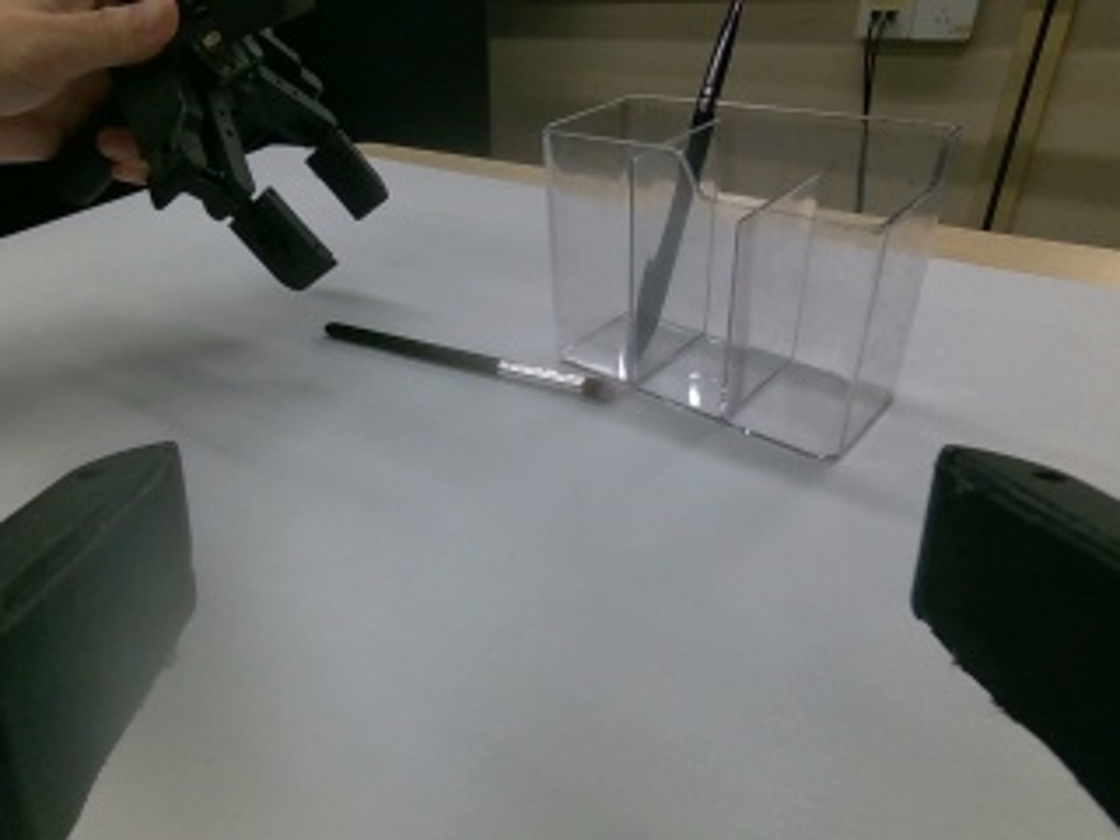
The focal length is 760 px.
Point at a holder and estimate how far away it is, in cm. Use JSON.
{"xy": [789, 253], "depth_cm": 23.5}
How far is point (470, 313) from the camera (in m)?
0.387
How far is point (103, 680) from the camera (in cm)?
6.9
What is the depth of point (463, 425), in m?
0.305
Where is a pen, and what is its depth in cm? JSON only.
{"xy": [463, 358], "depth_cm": 33.8}
